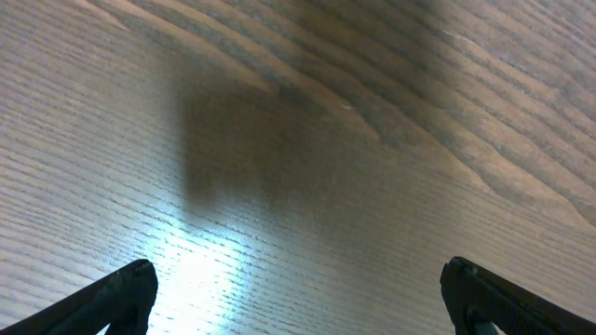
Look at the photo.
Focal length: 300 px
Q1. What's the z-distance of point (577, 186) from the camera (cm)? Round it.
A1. From where the picture was taken, point (577, 186) is about 19 centimeters away.

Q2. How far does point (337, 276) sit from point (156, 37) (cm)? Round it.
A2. Straight-line distance, point (156, 37) to point (337, 276): 15 centimeters.

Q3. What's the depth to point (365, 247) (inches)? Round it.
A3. The estimated depth of point (365, 247) from the camera is 7 inches.

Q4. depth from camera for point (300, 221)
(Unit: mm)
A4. The z-distance from the camera to point (300, 221) is 162 millimeters.

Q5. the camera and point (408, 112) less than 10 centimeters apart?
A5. No.

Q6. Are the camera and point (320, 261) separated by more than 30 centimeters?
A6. No.

